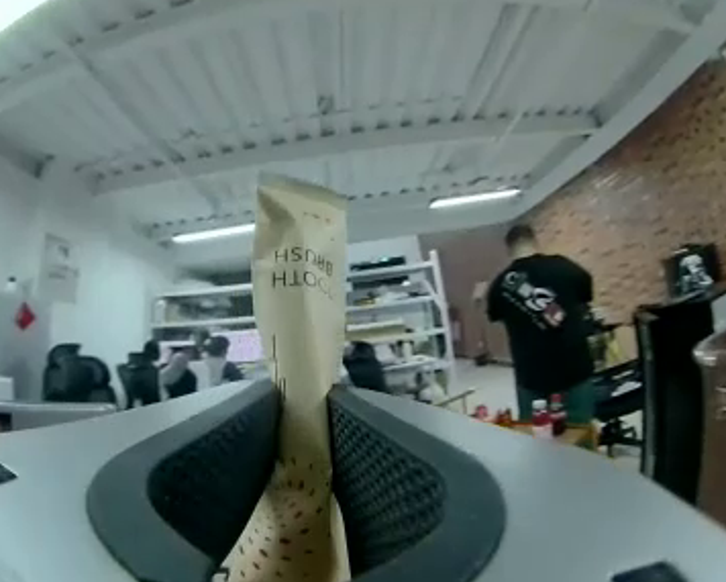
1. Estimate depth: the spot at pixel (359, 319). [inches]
265.6 in.
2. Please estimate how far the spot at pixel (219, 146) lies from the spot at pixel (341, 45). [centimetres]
227.5 cm.
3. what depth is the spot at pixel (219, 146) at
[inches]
143.4 in.
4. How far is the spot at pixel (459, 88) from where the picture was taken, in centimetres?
336.7 cm.
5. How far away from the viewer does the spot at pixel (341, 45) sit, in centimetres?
239.8 cm.
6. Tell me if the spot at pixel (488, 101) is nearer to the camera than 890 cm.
Yes.
